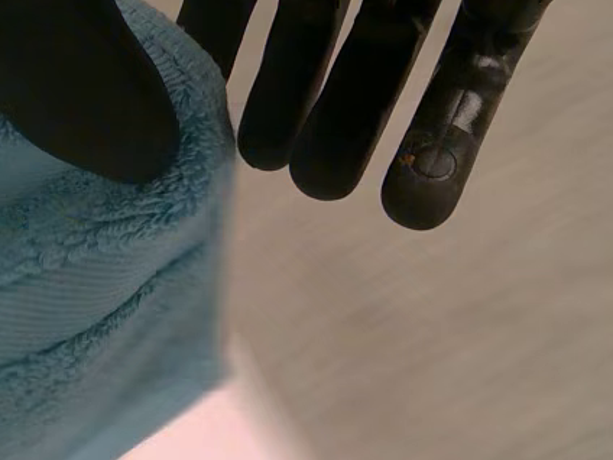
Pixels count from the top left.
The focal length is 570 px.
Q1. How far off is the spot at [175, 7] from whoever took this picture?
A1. ~62.3 cm

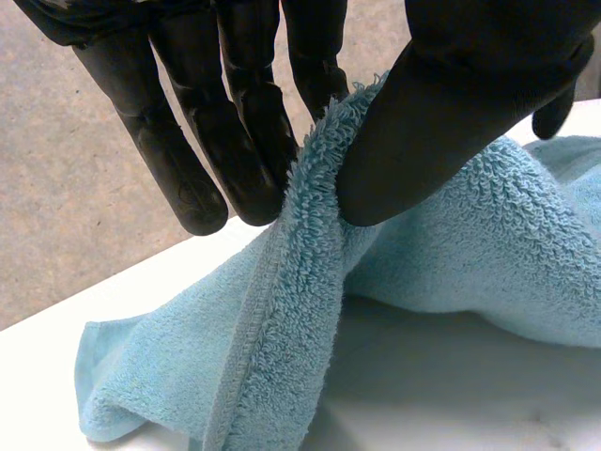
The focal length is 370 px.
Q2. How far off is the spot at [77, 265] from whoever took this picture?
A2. ~66.5 cm

